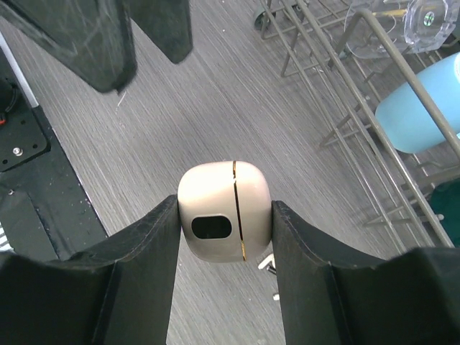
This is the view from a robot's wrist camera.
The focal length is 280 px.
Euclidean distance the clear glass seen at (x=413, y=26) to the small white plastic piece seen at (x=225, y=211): 12.0 inches
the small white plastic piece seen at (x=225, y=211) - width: 1.6 inches
